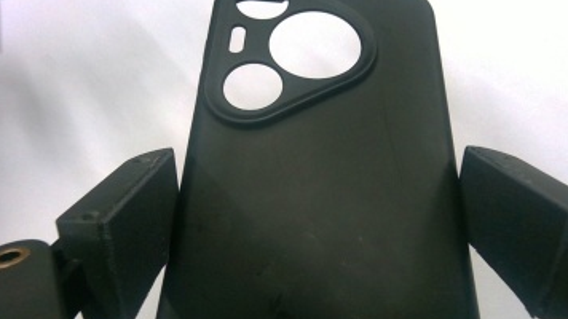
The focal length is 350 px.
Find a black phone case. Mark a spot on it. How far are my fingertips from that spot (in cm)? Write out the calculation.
Where the fingertips would meet: pixel (320, 193), depth ≈ 11.2 cm
Black phone case: pixel (318, 275), depth ≈ 7.4 cm
Ahead = object depth - fingertip depth = 7.4 - 11.2 = -3.8 cm
Right of the fingertips ≈ -0.3 cm
Down from the fingertips ≈ 1.5 cm
Straight-line distance = √(ahead² + right² + down²) = √((-3.8)² + (-0.3)² + 1.5²) = 4.1 cm
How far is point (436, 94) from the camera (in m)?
0.09
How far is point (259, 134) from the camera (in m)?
0.09
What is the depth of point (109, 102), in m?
0.24
